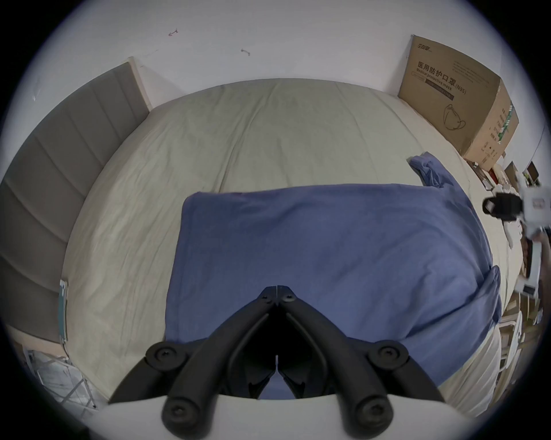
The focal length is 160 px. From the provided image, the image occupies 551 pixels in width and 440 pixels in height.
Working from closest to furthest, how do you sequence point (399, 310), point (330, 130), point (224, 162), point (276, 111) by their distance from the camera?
point (399, 310)
point (224, 162)
point (330, 130)
point (276, 111)

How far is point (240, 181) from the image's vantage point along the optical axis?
250 millimetres

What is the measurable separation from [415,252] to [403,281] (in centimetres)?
5.3

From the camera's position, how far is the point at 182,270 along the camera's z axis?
0.593ft

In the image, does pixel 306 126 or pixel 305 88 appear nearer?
pixel 306 126

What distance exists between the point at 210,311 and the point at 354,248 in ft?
0.617

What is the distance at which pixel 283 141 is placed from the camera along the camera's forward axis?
0.300m

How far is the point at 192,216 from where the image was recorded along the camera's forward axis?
0.722ft

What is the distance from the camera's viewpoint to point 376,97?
52.4cm

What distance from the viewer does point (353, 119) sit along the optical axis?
363 millimetres

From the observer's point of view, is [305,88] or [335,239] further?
[305,88]

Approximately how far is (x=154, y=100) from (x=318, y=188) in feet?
3.405

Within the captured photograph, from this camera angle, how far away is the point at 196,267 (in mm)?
183

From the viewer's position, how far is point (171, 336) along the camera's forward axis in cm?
13.7

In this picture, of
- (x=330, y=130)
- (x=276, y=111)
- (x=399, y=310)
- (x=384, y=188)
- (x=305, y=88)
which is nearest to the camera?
(x=399, y=310)

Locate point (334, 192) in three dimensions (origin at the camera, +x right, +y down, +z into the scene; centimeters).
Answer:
(8.8, -4.2, 23.4)

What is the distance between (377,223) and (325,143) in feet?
0.622

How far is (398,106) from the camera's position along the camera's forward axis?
495 millimetres

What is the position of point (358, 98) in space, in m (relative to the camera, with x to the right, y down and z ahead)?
(0.334, -0.496, 0.480)

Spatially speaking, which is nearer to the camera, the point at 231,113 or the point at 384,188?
the point at 384,188

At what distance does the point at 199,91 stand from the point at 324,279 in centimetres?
94.3

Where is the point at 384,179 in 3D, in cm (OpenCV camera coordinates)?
(19.6, -7.4, 24.8)

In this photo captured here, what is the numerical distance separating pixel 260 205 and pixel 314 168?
0.115 m
